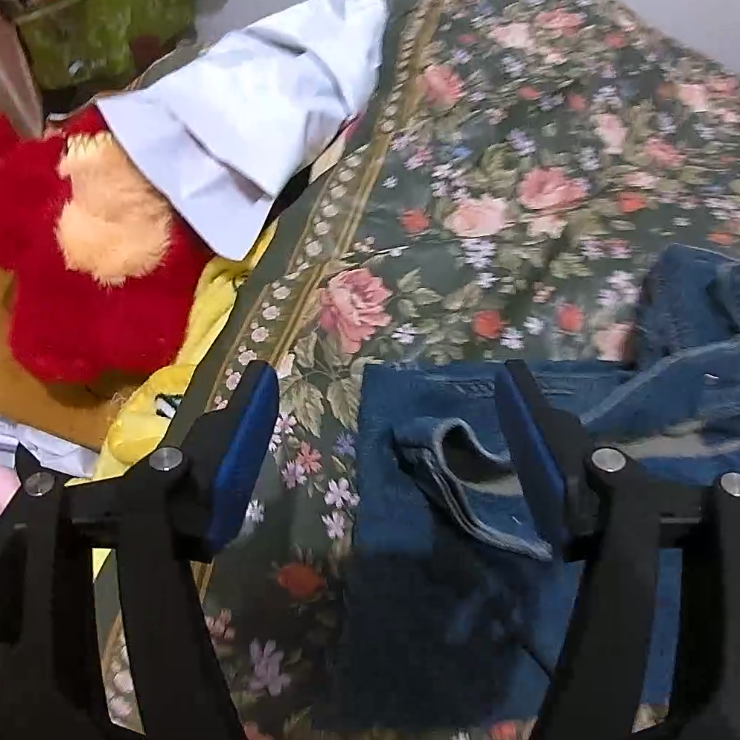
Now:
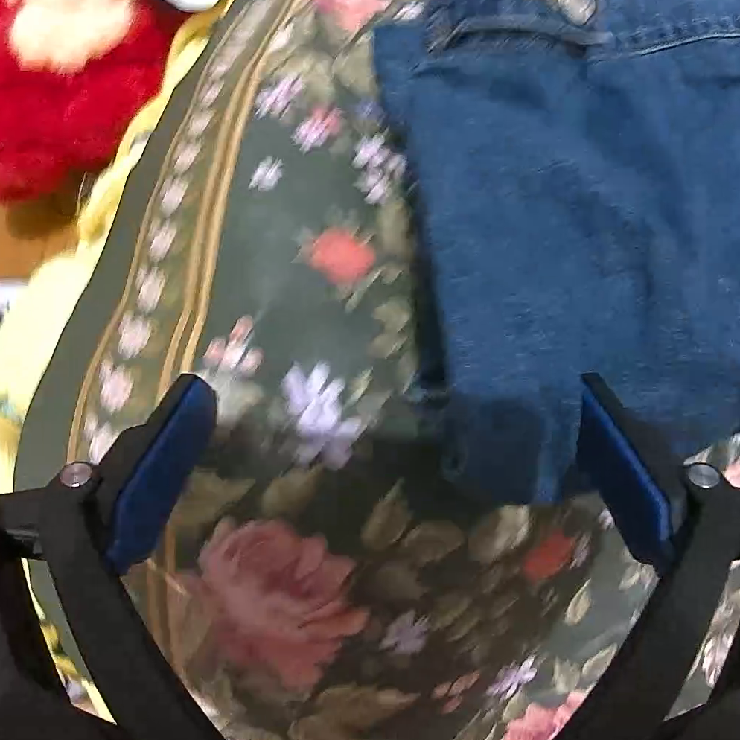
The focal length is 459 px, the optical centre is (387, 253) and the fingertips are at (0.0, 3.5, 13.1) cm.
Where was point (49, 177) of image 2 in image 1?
[83, 377]
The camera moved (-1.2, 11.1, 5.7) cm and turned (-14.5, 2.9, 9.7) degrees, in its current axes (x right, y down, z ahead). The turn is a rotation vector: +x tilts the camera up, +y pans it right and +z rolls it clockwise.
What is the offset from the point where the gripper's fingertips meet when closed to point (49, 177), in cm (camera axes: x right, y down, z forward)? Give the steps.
Match in image 1: (83, 377)
Lens distortion: too large to triangulate
Estimated depth: about 24.0 cm
Right of the camera: about -22.4 cm
Down from the camera: about -5.0 cm
From the fingertips = (right, down, depth) - fingertips = (-22.4, -5.0, 24.0) - (0.0, 3.5, 13.1) = (-22.4, -8.5, 10.9) cm
Between the fingers? no
